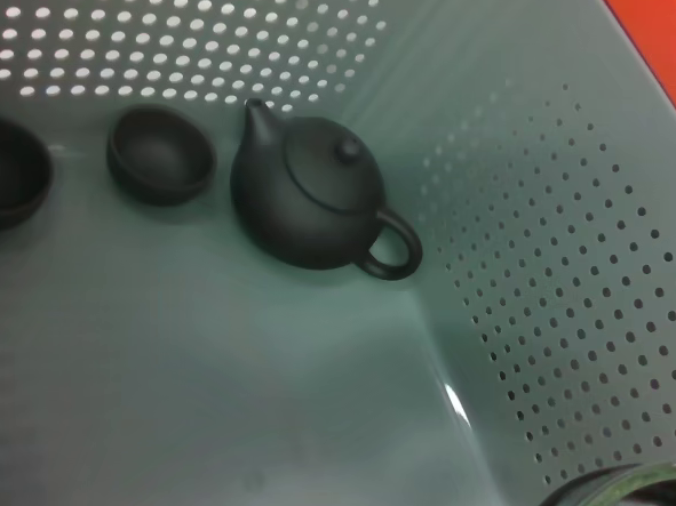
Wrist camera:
I want to know how far the point at (x=524, y=419) is from the camera. Reply in plain English.

The distance between the lens and the point at (x=524, y=419) is 31.7 centimeters.

I want the one farther from the camera, the point at (x=26, y=496) or the point at (x=495, y=17). Reply in plain English.

Of the point at (x=26, y=496) and the point at (x=495, y=17), the one with the larger depth is the point at (x=495, y=17).

what's the real distance the point at (x=362, y=45) to the point at (x=12, y=42)
Reply in plain English.

The distance of the point at (x=362, y=45) from the point at (x=12, y=42) is about 14.8 centimeters.

Guess how far the point at (x=8, y=266) is from the lens. Reply in plain English.

In this image, the depth of the point at (x=8, y=266) is roughly 27.6 centimeters.

